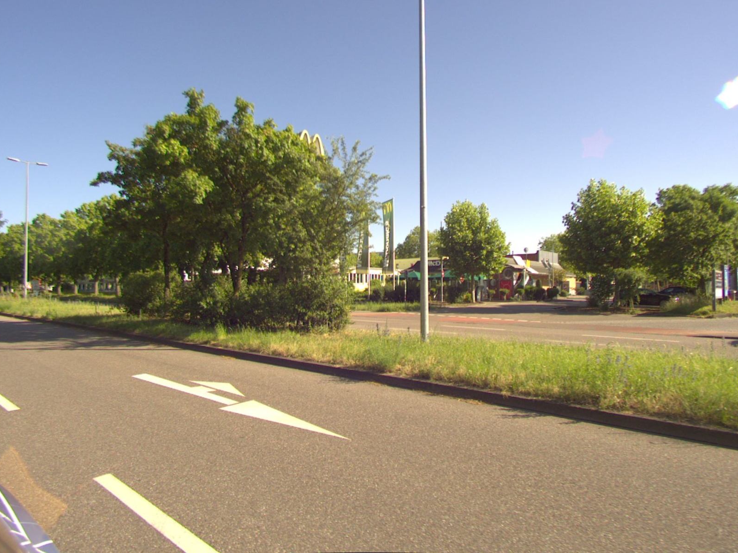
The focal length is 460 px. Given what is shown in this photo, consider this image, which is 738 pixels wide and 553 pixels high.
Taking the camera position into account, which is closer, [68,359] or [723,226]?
[68,359]

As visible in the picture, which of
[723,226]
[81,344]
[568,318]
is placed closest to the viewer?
[81,344]

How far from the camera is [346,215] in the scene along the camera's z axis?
12386mm

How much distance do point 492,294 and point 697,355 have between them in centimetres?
3881

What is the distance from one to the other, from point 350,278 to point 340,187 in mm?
2195

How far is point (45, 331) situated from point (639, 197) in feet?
101

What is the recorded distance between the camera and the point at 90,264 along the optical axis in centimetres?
6977

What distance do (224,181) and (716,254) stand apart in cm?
2829

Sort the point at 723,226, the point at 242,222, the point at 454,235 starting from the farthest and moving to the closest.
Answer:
the point at 454,235, the point at 723,226, the point at 242,222

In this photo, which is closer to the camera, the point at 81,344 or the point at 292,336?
the point at 292,336

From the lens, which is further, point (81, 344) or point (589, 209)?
point (589, 209)

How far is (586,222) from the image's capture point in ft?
96.6

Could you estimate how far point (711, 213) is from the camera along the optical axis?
2749 centimetres

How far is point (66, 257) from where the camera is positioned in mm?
75667

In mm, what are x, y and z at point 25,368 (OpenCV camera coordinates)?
(-6051, 1580, 8130)

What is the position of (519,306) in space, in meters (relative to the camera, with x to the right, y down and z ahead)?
(10.70, 2.08, 32.72)

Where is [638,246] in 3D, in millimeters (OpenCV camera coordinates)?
(17295, -1869, 29495)

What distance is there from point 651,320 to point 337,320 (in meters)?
17.5

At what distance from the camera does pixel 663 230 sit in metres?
27.7

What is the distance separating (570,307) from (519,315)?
24.2 feet

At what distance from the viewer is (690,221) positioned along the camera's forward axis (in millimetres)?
28324

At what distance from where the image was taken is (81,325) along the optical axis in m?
15.7

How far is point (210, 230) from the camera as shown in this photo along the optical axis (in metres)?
13.7
